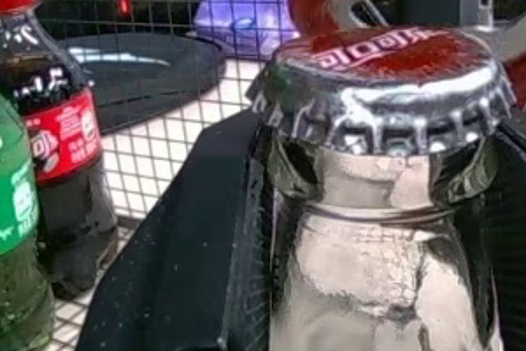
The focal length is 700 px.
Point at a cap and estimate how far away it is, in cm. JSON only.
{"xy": [405, 88], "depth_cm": 6.9}
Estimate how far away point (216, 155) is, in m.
0.08
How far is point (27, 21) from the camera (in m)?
0.31
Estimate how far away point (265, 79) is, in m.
0.08
